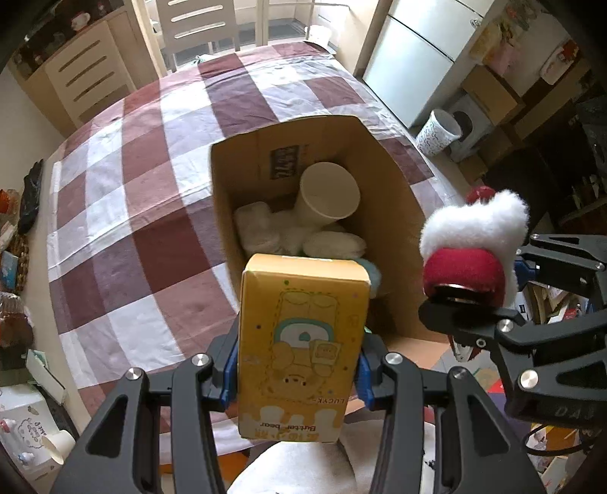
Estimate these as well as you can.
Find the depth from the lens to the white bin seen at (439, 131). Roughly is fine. 109 cm or so.
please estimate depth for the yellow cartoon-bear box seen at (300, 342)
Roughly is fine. Estimated at 8 cm.
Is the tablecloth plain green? No, it is checked
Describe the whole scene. A black gripper holds a yellow box with a cartoon bear above an open cardboard box containing white items. The cardboard box sits on a table with a checked cloth, and a second gripper with something red and fluffy white is at the right. White chairs and a cluttered room are in the background.
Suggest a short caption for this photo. Gripper holding a yellow box over a carton
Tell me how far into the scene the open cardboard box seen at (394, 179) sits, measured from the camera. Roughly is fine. Around 20 cm.
